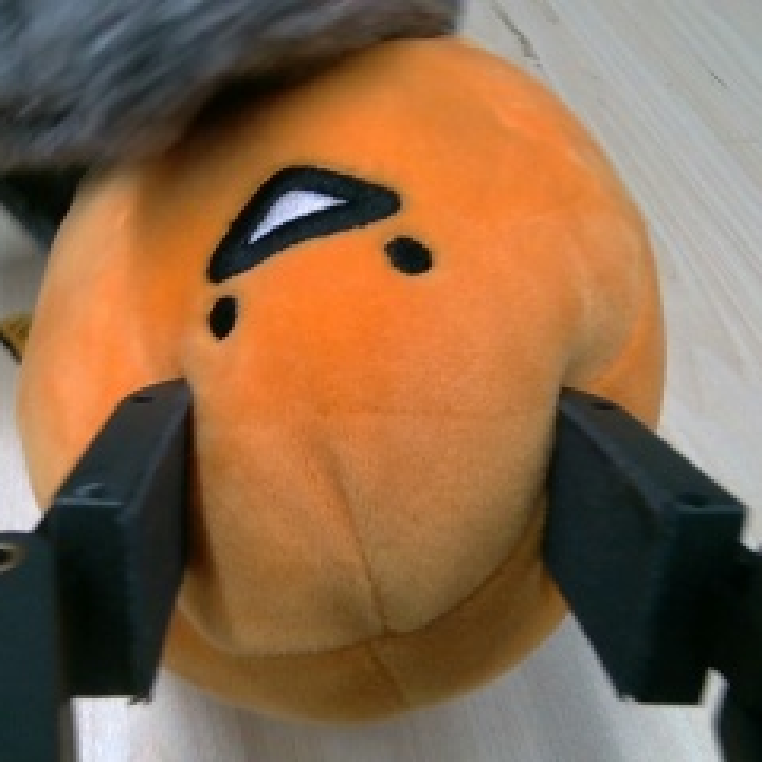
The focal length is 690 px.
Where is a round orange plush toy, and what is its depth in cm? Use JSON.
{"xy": [373, 261], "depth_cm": 8.7}
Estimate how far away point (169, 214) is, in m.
0.103
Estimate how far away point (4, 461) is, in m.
0.179
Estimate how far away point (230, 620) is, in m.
0.086
